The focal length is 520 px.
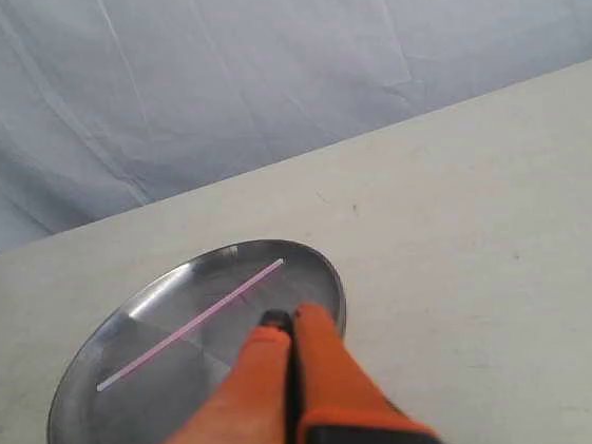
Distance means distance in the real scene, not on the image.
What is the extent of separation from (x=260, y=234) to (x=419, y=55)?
1.147ft

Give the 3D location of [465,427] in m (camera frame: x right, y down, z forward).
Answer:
(0.095, 0.115, 0.298)

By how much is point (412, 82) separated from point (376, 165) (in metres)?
0.203

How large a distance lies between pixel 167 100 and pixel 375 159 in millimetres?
369

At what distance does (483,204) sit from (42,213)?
0.787 metres

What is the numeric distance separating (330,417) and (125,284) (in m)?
0.558

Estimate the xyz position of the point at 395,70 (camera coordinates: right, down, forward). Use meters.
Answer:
(0.138, -0.212, 0.725)

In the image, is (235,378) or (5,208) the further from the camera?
(5,208)

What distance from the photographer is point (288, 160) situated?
0.699 metres

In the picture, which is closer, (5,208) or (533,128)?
(533,128)

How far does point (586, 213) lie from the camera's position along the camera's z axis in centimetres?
40.1

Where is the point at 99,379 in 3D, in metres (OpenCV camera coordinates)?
(-0.170, 0.136, 0.455)

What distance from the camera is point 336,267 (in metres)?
0.466

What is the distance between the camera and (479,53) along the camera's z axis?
2.296 ft

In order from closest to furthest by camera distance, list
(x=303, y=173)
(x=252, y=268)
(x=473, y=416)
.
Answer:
(x=473, y=416)
(x=252, y=268)
(x=303, y=173)

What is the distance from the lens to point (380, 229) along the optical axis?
48.7cm

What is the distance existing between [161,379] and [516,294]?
0.917 feet

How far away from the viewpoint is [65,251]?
0.747 m

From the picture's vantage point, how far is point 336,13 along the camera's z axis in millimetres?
696

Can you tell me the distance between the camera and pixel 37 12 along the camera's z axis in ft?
2.437

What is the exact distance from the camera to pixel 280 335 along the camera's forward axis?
0.099 metres

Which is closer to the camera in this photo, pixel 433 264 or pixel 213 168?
pixel 433 264

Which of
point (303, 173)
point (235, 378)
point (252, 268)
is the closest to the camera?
point (235, 378)
